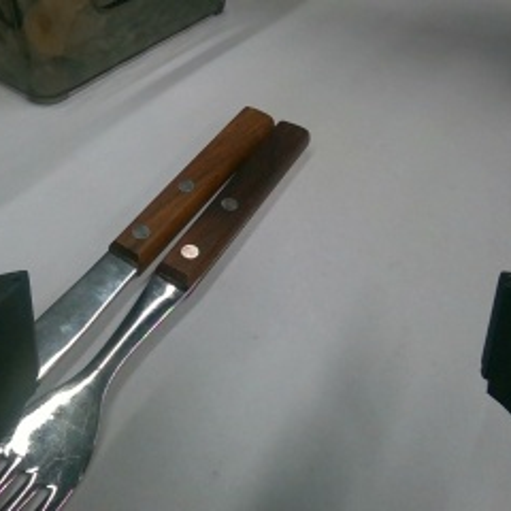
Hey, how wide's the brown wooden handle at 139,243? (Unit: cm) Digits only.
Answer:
1.4
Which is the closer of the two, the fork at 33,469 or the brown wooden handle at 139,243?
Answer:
fork
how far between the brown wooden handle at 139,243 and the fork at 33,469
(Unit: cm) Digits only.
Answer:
7.0
